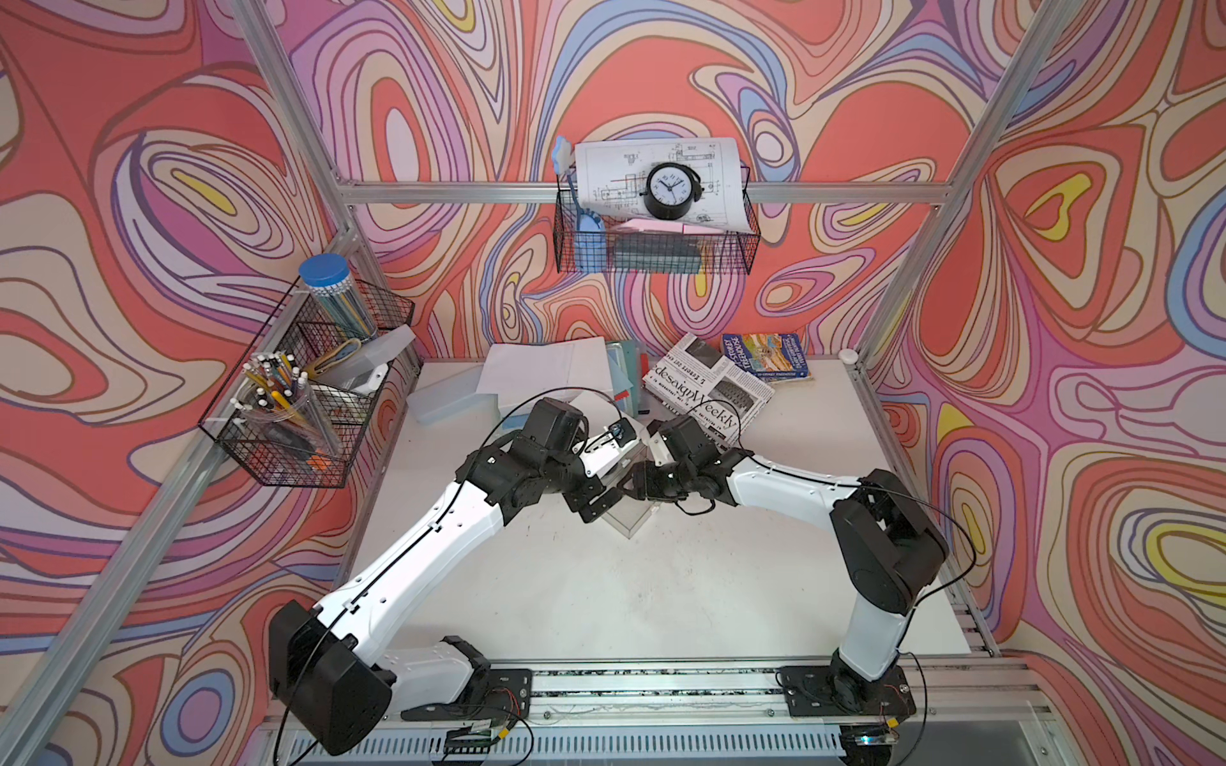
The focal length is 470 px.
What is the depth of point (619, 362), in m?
1.167
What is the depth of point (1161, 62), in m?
0.575
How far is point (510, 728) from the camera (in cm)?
71.8
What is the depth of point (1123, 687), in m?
0.624
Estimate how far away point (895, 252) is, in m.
1.041
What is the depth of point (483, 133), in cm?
85.3
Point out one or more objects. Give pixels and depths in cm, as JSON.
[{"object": "teal books stack", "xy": [630, 382], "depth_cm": 111.5}, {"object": "clear cup with pens", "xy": [275, 392], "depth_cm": 57.4}, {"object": "blue lid pencil jar", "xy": [327, 275], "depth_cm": 70.3}, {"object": "black round clock", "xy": [672, 189], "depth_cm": 81.2}, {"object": "blue book", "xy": [778, 356], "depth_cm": 116.5}, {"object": "translucent plastic box", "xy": [444, 390], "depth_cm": 116.1}]
